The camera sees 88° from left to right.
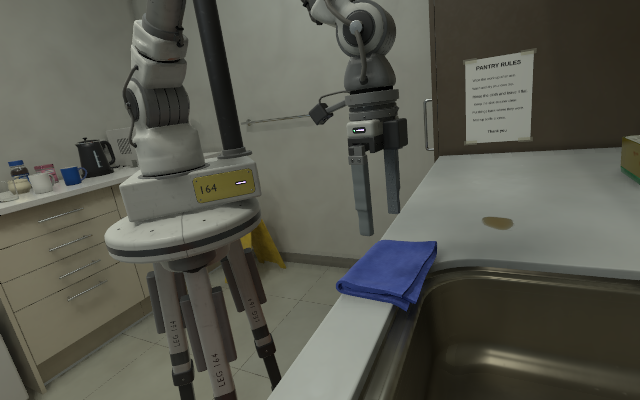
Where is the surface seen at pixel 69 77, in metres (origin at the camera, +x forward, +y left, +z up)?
(2.212, 1.655, 0.809)

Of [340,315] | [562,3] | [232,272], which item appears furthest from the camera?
[562,3]

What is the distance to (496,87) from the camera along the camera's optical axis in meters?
1.193

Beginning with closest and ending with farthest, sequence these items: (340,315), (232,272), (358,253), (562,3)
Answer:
(340,315) → (232,272) → (562,3) → (358,253)

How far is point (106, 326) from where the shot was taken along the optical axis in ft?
6.340

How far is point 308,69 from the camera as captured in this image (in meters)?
2.122

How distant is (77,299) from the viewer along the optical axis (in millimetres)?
1736

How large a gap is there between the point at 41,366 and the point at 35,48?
5.997 feet

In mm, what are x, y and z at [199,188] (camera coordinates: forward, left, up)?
(696, 250, 24)

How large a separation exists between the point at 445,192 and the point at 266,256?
194.4 centimetres

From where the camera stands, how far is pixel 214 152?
8.620ft

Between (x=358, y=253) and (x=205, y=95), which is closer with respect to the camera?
(x=358, y=253)

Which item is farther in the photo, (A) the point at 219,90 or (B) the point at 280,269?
(B) the point at 280,269

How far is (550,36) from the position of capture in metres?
1.087

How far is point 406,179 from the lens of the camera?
2058 millimetres

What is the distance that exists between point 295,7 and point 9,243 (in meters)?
1.920

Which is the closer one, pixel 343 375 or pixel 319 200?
pixel 343 375

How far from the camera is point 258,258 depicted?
2688 millimetres

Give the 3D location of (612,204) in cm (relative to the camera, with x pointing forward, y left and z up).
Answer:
(64.7, -56.6, -0.9)

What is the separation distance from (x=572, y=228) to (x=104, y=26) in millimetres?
2997

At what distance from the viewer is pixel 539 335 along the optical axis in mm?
488

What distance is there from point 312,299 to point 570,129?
62.01 inches

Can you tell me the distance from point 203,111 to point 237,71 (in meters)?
0.459
